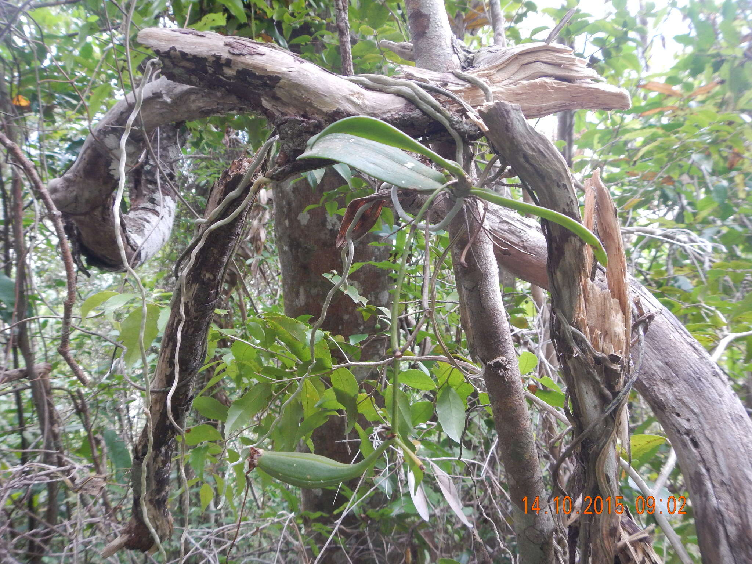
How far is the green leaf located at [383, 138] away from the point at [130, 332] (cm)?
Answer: about 40.4 centimeters
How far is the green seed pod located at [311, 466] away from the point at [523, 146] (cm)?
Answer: about 36.0 centimeters
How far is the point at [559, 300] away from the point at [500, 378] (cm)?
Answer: about 13.0 centimeters
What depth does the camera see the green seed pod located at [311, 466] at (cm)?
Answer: about 42.7 centimeters
